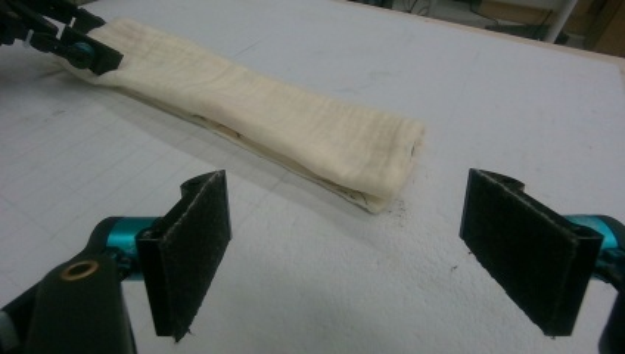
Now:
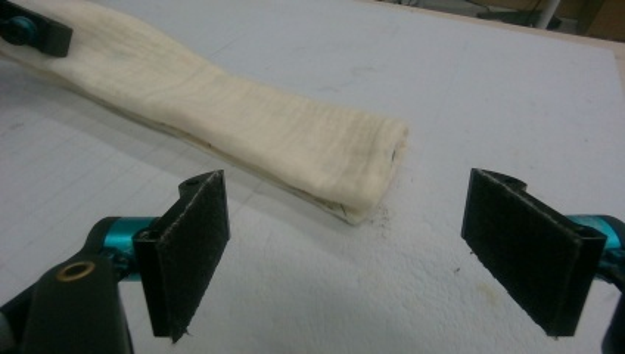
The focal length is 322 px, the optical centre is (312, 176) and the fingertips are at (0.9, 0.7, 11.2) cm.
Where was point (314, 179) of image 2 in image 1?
[339, 170]
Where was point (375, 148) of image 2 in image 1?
[395, 144]
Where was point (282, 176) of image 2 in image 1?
[309, 166]
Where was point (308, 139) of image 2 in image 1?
[332, 134]
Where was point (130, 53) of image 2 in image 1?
[167, 60]
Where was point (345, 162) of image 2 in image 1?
[367, 157]
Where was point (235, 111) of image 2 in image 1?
[264, 106]
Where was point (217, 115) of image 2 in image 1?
[248, 109]
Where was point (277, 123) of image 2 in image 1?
[303, 118]
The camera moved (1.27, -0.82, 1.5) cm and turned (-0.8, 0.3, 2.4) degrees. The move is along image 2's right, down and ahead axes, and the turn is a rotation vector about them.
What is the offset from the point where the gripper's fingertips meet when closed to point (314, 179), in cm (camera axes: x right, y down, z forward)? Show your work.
Same point in image 1: (339, 170)
Lens distortion: small
With the camera's turn undone = (339, 170) rotated by (0.8, -0.3, -2.4) degrees = (337, 164)
Disparity in x = 337 - 314 = 23 px
Pixels from centre = 337 - 312 = 25 px
Depth = (focal length × move right - pixels from centre × move ahead) / disparity = (322 × 1.27 - 25 × 1.5) / 23 = (408.94 - 37.5) / 23 = 371.44 / 23 = 16.1 cm
Right of the camera = (x - centre x) × depth / focal length = (314 - 312) × 16.1 / 322 = 0.1 cm
Down from the camera = (y - centre y) × depth / focal length = (179 - 176) × 16.1 / 322 = 0.2 cm
From the fingertips = (right, down, depth) - fingertips = (0.1, 0.2, 16.1) - (0.9, 0.7, 11.2) = (-0.8, -0.5, 4.9) cm
Between the fingers? no
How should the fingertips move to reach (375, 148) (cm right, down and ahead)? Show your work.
Same point in image 1: (395, 144)
Lens distortion: small
With the camera's turn undone = (395, 144) rotated by (0.8, -0.3, -2.4) degrees = (392, 136)
Disparity in x = 392 - 375 = 17 px
Pixels from centre = 392 - 312 = 80 px
Depth = (focal length × move right - pixels from centre × move ahead) / disparity = (322 × 1.27 - 80 × 1.5) / 17 = (408.94 - 120) / 17 = 288.94 / 17 = 17.0 cm
Right of the camera = (x - centre x) × depth / focal length = (375 - 312) × 17.0 / 322 = 3.3 cm
Down from the camera = (y - centre y) × depth / focal length = (148 - 176) × 17.0 / 322 = -1.5 cm
From the fingertips = (right, down, depth) - fingertips = (3.3, -1.5, 17.0) - (0.9, 0.7, 11.2) = (2.4, -2.2, 5.8) cm
Between the fingers? no
